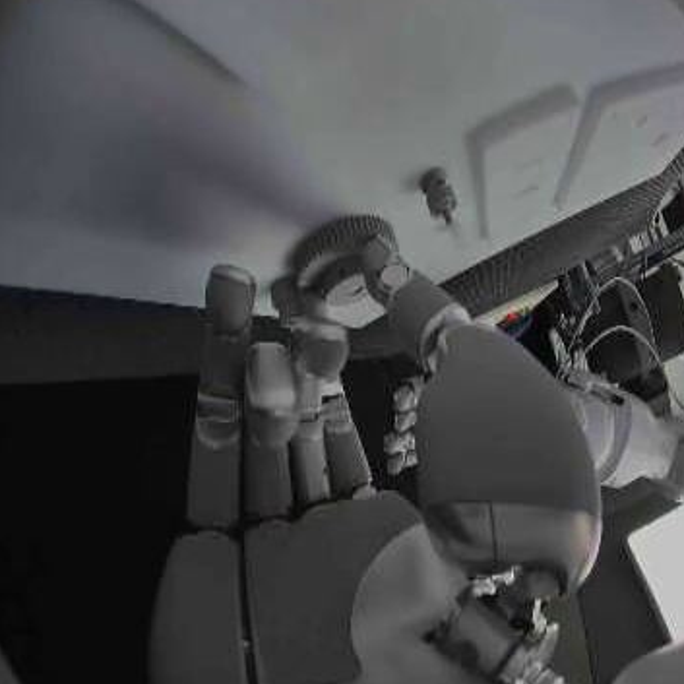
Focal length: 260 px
Prompt: How far does the camera sit from the small peg at column 438, row 185? Answer in a sentence.
Response: The distance between the lens and the small peg at column 438, row 185 is 4.0 inches.

Prompt: How far does the camera sit from the spot at column 531, row 245? Answer in a sentence.
Response: The distance between the lens and the spot at column 531, row 245 is 9.5 inches.

Prompt: How far does the camera sit from the round toothed gear at column 343, row 243? Answer in a sentence.
Response: The distance between the lens and the round toothed gear at column 343, row 243 is 4.6 inches.

Prompt: How far does the camera sit from the spot at column 163, row 295? Answer in a sentence.
Response: The distance between the lens and the spot at column 163, row 295 is 4.8 inches.

Prompt: How far does the camera sit from the spot at column 342, row 221? Answer in a sentence.
Response: The distance between the lens and the spot at column 342, row 221 is 4.7 inches.

